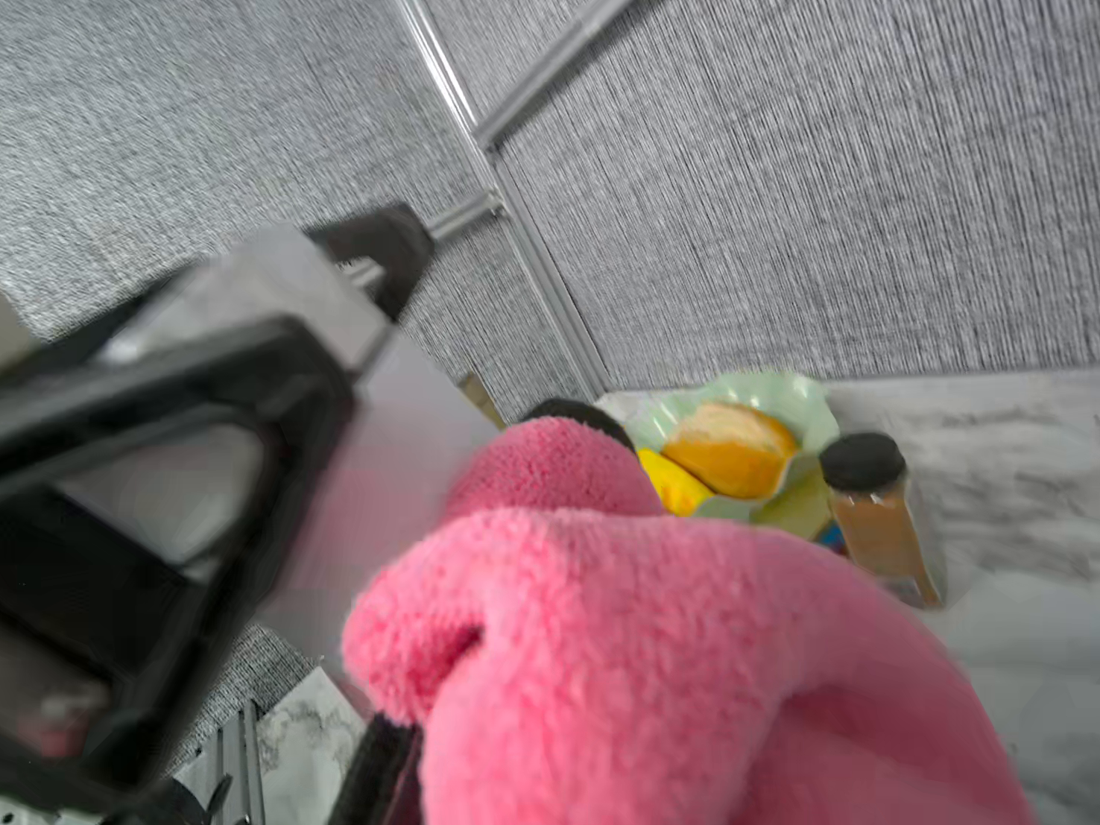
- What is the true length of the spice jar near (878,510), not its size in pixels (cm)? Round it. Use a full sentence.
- The overall length of the spice jar near (878,510) works out to 12 centimeters.
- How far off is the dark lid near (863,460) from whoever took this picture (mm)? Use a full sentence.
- The z-distance from the camera to the dark lid near (863,460) is 304 millimeters.
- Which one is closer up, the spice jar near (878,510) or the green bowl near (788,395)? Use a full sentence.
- Of the green bowl near (788,395) and the spice jar near (878,510), the one nearer the lens is the spice jar.
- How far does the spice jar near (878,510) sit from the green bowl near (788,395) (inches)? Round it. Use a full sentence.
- The real-world distance between the green bowl near (788,395) and the spice jar near (878,510) is approximately 9 inches.
